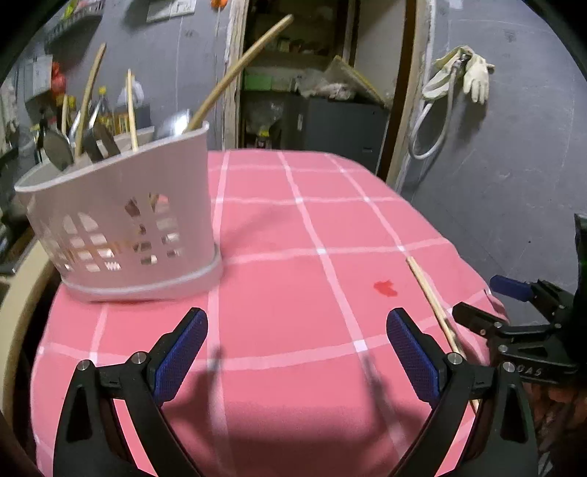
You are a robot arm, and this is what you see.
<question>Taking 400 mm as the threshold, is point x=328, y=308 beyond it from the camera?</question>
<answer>No</answer>
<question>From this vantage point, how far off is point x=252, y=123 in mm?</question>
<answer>Approximately 1739 mm.</answer>
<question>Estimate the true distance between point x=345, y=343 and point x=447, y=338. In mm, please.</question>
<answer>I get 100 mm.</answer>
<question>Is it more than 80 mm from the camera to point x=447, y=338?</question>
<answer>Yes</answer>
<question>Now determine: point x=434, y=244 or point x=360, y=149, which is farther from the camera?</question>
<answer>Point x=360, y=149, it's more distant.</answer>
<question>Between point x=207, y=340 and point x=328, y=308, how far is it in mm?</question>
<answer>Roughly 99 mm.</answer>
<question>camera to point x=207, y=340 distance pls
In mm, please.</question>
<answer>Depth: 146 mm.</answer>
